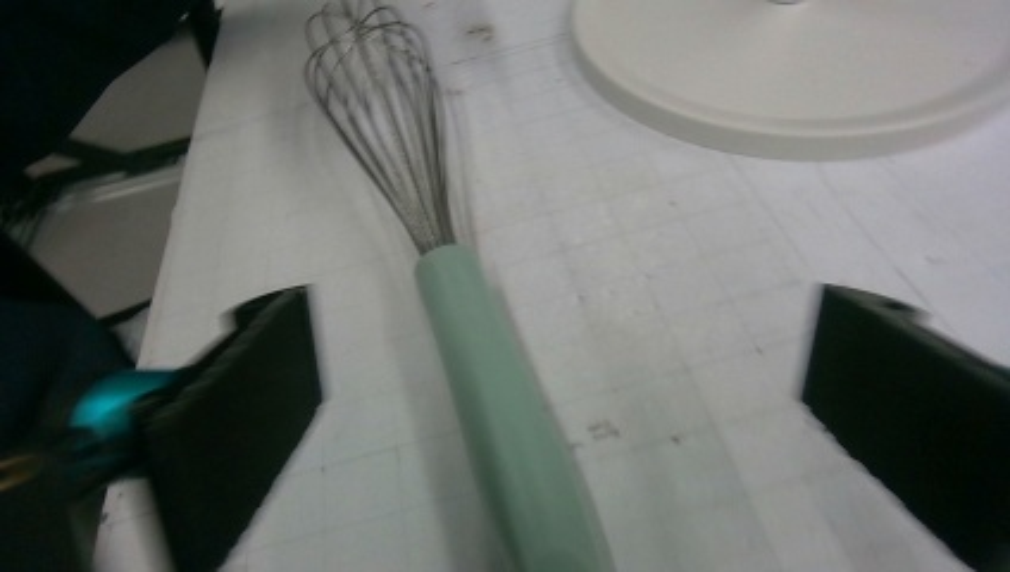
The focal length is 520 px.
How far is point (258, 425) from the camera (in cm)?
7.0
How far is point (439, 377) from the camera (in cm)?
17.4
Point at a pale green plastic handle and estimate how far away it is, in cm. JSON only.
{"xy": [532, 482], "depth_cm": 12.8}
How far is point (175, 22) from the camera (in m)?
0.306
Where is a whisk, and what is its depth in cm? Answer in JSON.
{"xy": [370, 77], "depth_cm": 28.3}
